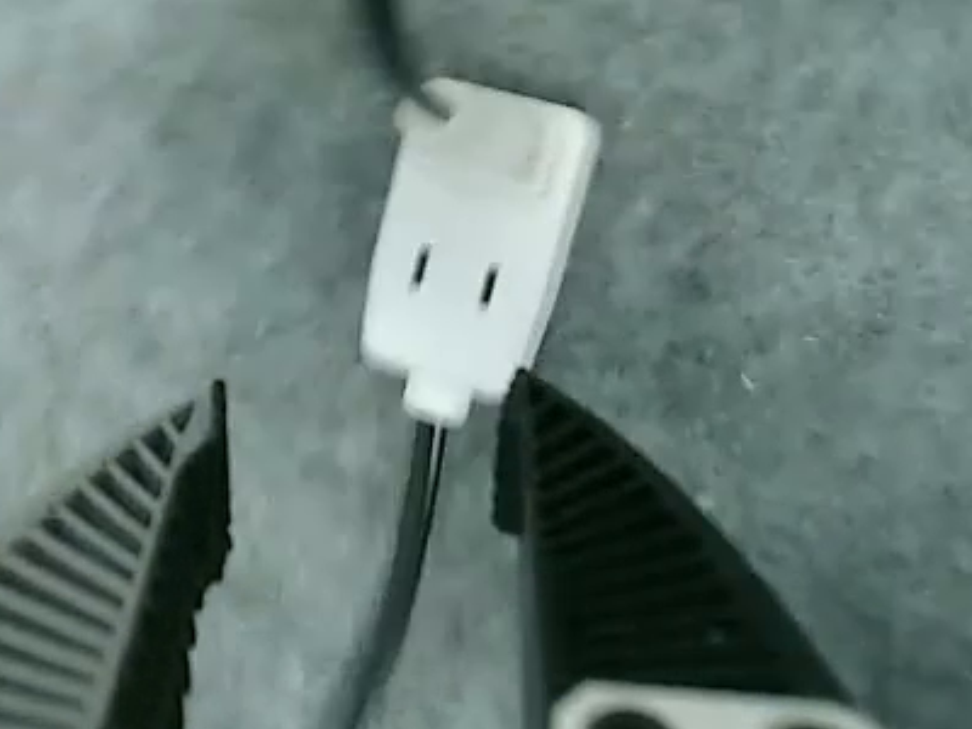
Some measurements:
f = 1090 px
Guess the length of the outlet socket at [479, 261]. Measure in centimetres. roughly 5.9 centimetres
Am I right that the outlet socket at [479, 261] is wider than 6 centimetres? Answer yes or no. no
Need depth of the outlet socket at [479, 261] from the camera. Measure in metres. roughly 0.190 metres
